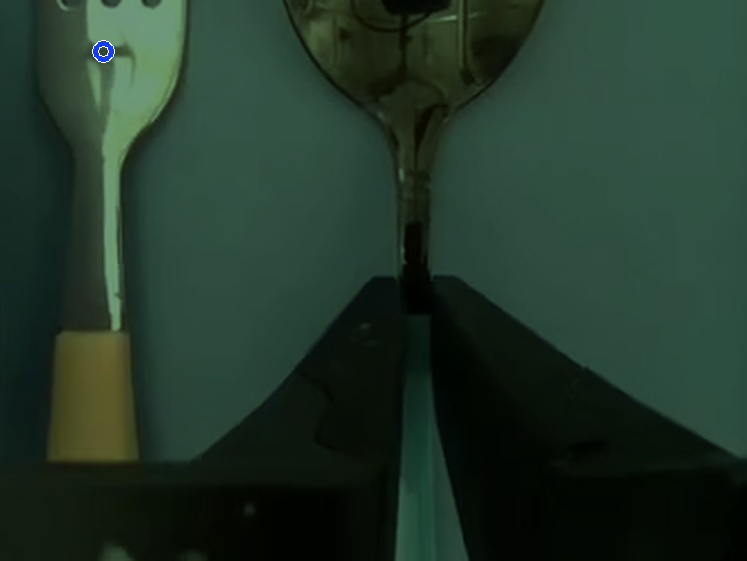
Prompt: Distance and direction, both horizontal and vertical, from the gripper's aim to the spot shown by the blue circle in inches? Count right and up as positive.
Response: -1.9, +1.5

